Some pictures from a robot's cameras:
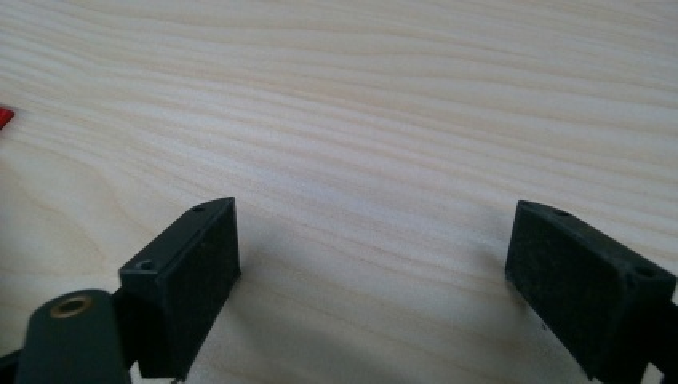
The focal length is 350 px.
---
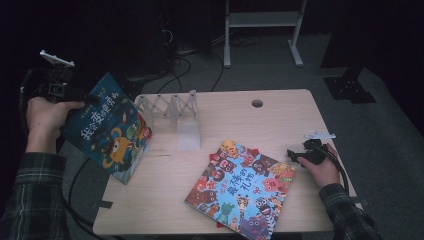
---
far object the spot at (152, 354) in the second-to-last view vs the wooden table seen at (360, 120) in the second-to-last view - the wooden table seen at (360, 120) in the second-to-last view
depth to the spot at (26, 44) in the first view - 15.1 cm
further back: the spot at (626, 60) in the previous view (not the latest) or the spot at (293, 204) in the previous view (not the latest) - the spot at (626, 60) in the previous view (not the latest)
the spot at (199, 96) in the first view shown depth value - 13.5 cm
